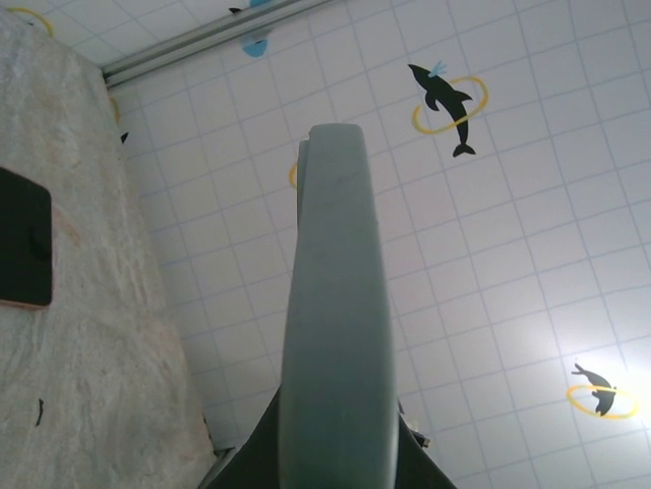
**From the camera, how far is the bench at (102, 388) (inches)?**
18.8 in.

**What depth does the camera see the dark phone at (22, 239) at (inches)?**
16.4 in from the camera.

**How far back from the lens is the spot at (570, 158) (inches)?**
26.3 in.

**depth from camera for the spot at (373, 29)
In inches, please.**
It's roughly 27.4 in from the lens.

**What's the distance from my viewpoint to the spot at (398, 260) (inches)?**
That's 27.8 in.

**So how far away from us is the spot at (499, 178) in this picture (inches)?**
26.9 in, roughly.

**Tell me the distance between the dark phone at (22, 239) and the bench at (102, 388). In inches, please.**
Approximately 7.7 in.

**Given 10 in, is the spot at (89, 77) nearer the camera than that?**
no

